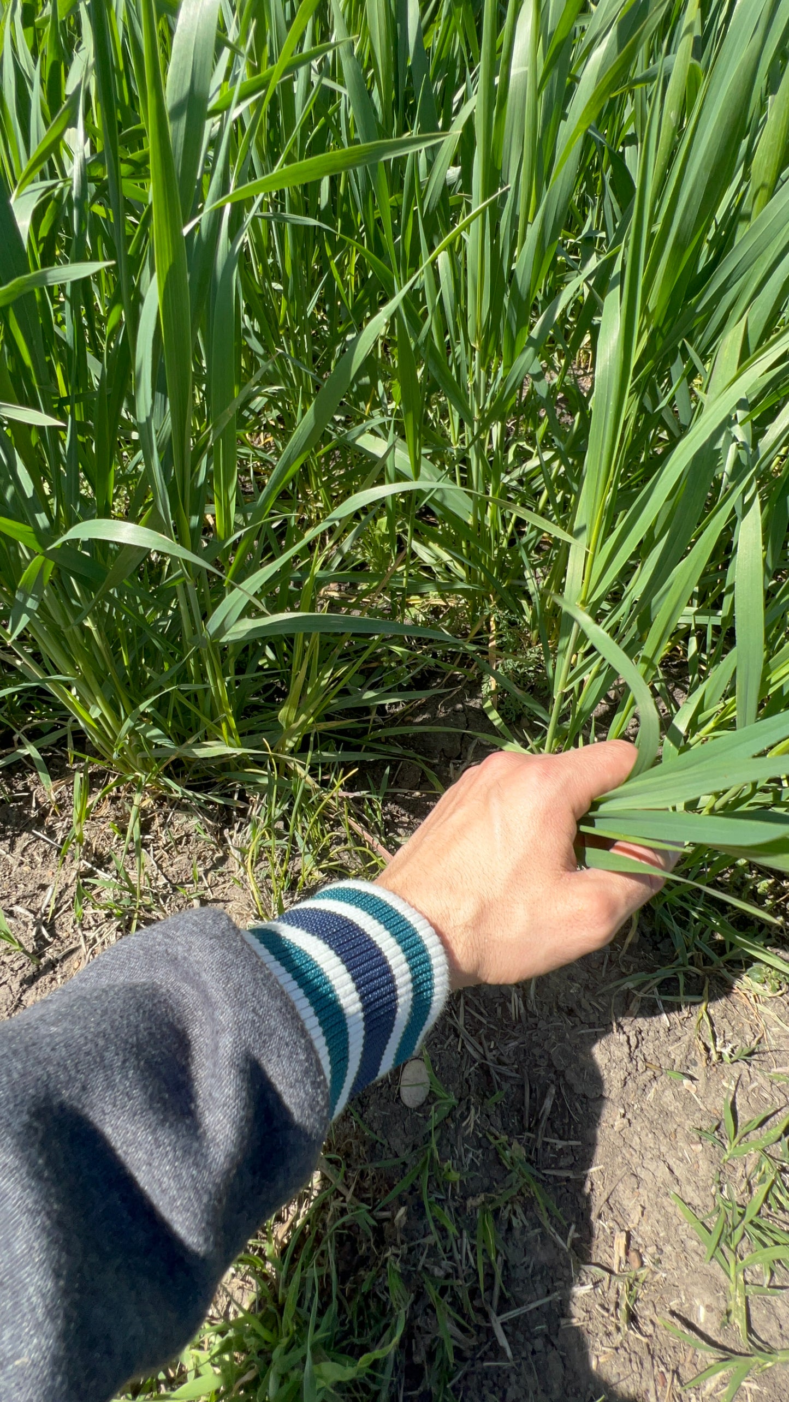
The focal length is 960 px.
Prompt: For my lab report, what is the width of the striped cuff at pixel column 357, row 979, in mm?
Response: Maybe 83 millimetres.

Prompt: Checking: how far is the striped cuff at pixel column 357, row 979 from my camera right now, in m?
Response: I'd estimate 0.404 metres.

